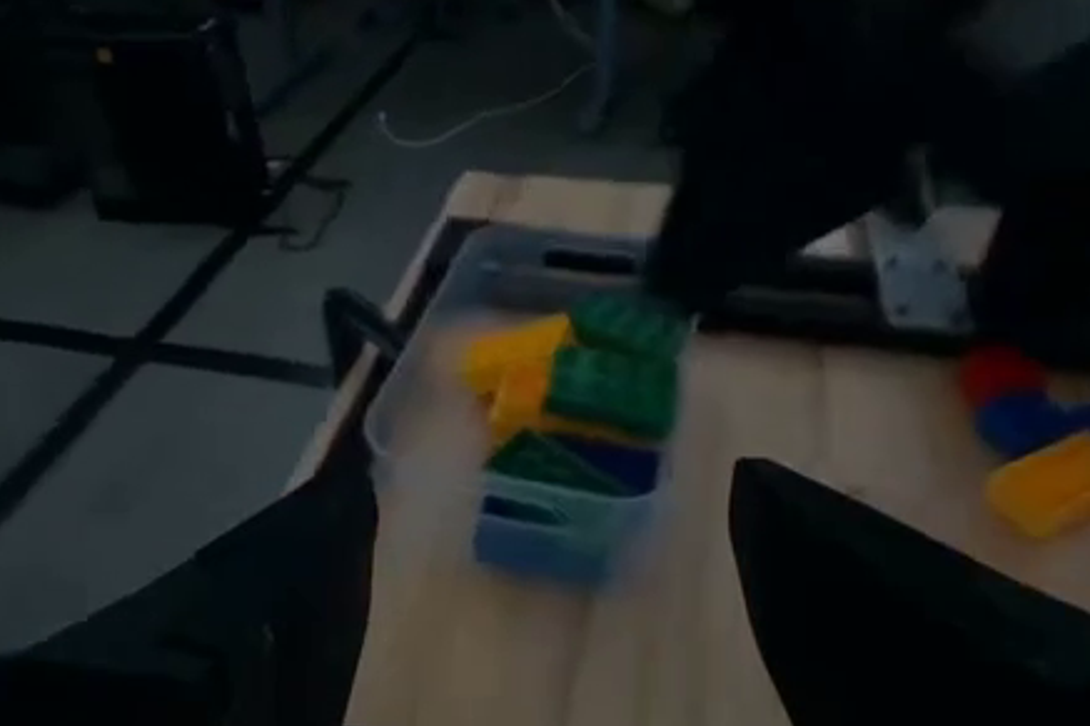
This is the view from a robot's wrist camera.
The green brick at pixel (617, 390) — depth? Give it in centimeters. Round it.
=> 40 centimeters
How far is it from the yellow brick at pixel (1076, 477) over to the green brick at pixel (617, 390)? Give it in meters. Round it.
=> 0.23 meters
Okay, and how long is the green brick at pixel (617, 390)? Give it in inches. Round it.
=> 2 inches
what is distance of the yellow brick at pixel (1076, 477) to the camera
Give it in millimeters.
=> 393 millimeters
